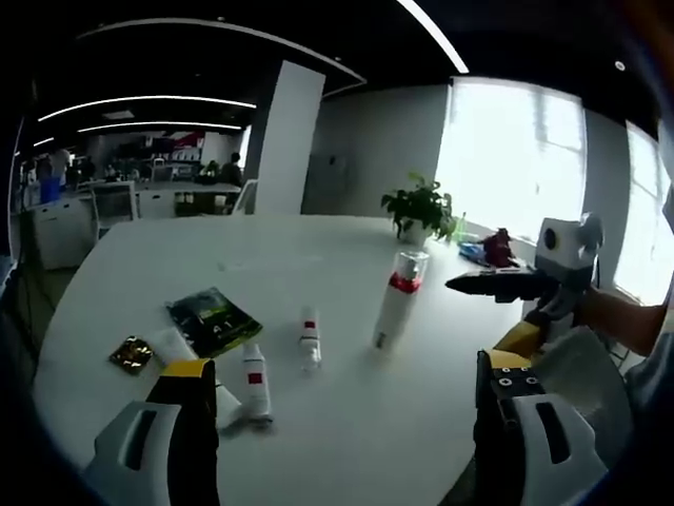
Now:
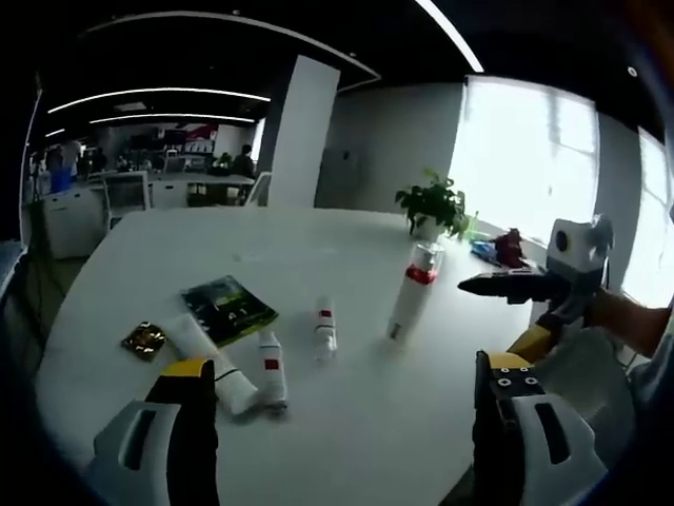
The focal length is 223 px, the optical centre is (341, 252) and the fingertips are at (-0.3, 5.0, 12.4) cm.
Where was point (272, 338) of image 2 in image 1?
[256, 351]
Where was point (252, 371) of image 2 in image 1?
[235, 385]
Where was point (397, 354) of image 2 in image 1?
[384, 362]
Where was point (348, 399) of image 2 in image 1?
[334, 409]
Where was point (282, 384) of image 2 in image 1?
[266, 398]
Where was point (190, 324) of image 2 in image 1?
[175, 338]
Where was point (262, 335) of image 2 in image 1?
[247, 348]
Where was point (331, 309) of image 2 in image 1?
[315, 319]
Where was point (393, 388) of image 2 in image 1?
[380, 397]
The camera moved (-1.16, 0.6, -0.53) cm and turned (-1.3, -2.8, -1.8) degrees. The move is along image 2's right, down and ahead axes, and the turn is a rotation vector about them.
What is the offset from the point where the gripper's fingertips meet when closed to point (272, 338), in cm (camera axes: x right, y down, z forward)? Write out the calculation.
In image 1: (256, 351)
Lens distortion: too large to triangulate
Estimated depth ~ 26.0 cm
Right of the camera ~ -8.9 cm
Down from the camera ~ 11.1 cm
From the fingertips = (right, down, depth) - fingertips = (-8.9, 11.1, 26.0) - (-0.3, 5.0, 12.4) = (-8.6, 6.1, 13.6) cm
Between the fingers? no
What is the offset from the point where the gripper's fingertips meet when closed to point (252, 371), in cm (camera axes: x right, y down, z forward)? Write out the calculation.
In image 1: (235, 385)
Lens distortion: too large to triangulate
Estimated depth ~ 22.8 cm
Right of the camera ~ -10.9 cm
Down from the camera ~ 14.5 cm
From the fingertips = (right, down, depth) - fingertips = (-10.9, 14.5, 22.8) - (-0.3, 5.0, 12.4) = (-10.6, 9.5, 10.4) cm
Between the fingers? no
